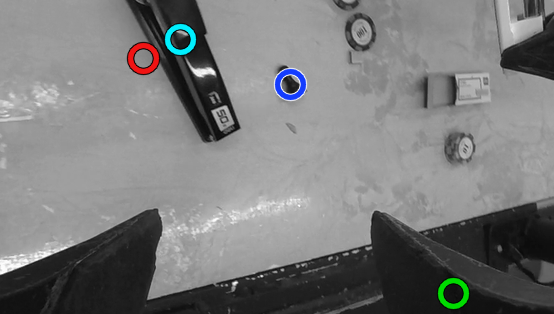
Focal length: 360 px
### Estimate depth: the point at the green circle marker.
Around 77 mm.

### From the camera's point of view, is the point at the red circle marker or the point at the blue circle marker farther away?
The point at the blue circle marker.

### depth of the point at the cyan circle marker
Around 249 mm.

